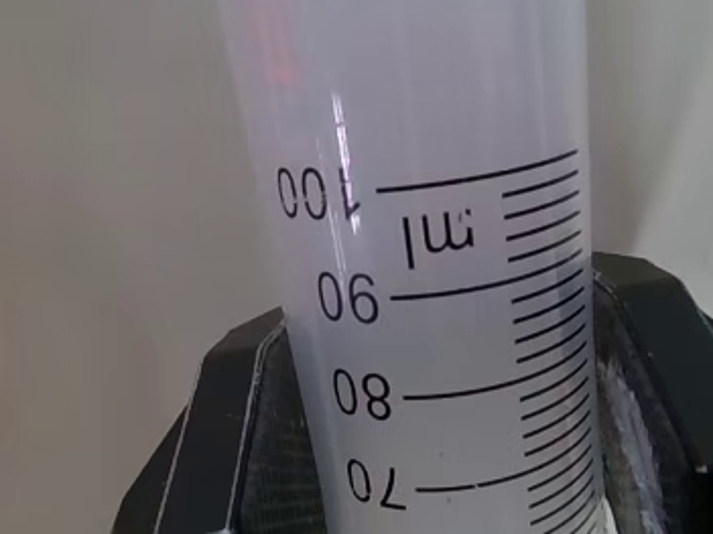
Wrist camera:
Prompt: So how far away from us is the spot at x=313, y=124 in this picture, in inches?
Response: 2.9 inches

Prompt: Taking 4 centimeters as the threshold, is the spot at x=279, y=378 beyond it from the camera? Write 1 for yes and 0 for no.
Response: 1

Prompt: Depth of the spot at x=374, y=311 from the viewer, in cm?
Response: 7.6 centimeters

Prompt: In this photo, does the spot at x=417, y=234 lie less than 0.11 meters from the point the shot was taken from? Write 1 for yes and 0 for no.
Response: 1

